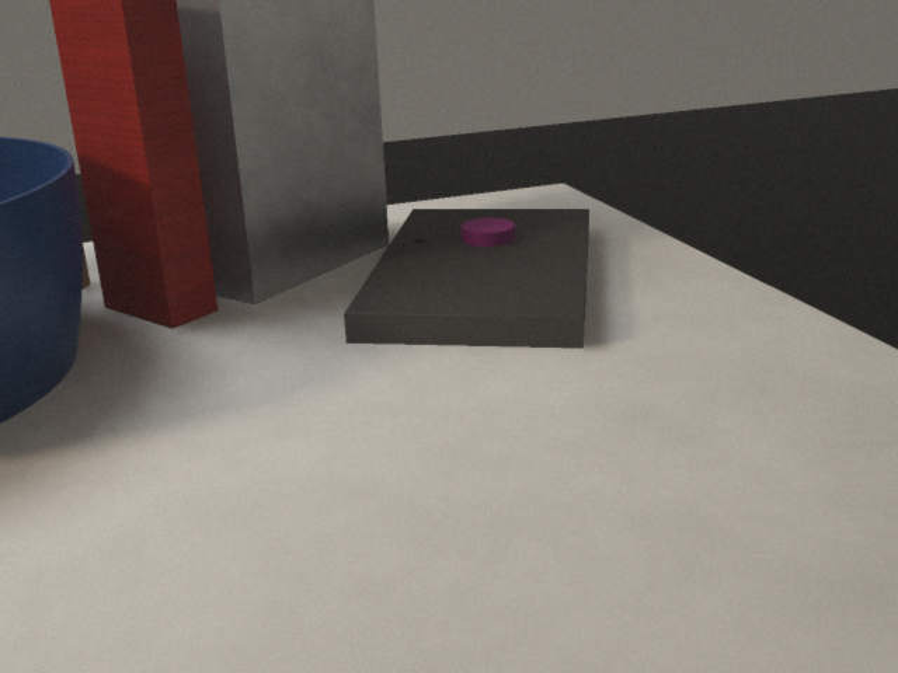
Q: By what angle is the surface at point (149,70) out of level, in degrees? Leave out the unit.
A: 90
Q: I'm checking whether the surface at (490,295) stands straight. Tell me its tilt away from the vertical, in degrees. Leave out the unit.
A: 90
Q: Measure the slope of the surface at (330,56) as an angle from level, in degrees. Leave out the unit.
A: 90
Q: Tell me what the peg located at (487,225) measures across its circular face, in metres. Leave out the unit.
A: 0.03
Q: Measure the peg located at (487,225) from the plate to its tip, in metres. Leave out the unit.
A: 0.01
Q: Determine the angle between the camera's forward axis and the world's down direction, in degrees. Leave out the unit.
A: 68
